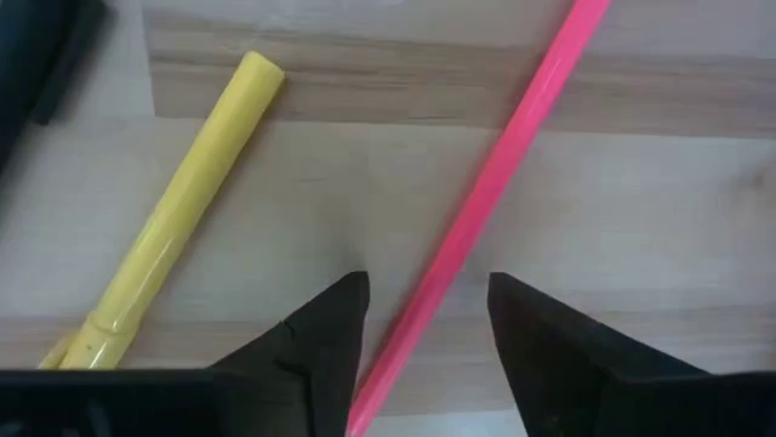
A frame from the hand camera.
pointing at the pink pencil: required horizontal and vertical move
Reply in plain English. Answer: You'd go 3.3 centimetres to the right and 6.4 centimetres up.
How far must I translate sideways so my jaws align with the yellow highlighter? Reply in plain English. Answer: 8.3 centimetres to the left to line up with the yellow highlighter.
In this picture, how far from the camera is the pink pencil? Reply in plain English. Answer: Depth: 9.1 centimetres.
